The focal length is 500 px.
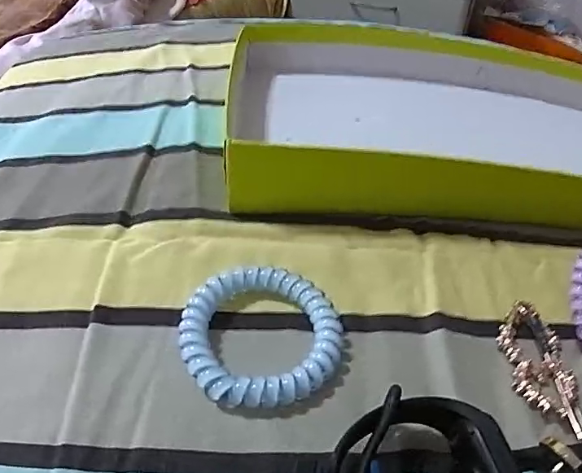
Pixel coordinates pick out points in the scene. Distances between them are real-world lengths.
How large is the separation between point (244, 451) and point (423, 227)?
4.73 inches

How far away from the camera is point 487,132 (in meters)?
0.272

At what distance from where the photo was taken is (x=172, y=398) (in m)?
0.142

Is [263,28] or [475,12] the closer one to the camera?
[263,28]

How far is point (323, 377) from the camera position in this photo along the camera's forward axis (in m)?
0.145

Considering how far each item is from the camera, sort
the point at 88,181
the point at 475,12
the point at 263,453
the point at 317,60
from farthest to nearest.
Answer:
the point at 475,12 > the point at 317,60 > the point at 88,181 > the point at 263,453

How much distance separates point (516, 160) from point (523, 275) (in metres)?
0.090

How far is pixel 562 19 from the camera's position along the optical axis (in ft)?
3.706

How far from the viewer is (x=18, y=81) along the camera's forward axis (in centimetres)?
32.0

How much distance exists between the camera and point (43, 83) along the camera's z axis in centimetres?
31.4

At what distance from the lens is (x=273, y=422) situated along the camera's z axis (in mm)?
138

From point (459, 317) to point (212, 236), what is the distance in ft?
0.322

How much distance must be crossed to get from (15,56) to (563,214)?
0.572 m

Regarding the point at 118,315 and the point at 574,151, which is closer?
the point at 118,315

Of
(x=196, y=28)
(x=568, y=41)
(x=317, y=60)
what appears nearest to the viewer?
(x=317, y=60)

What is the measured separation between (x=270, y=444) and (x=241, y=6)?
96.6 cm

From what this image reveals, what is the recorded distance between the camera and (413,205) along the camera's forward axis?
8.01 inches

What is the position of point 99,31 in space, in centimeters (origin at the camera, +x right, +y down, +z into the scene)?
(-16.8, -18.7, 39.4)

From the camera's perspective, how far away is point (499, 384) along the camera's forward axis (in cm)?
15.0

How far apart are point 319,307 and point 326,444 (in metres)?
0.047

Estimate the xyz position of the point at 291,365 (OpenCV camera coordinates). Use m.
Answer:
(0.000, 0.040, 0.153)

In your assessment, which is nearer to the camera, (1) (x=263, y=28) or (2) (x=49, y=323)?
(2) (x=49, y=323)

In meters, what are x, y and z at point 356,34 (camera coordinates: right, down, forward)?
(0.038, -0.130, 0.299)
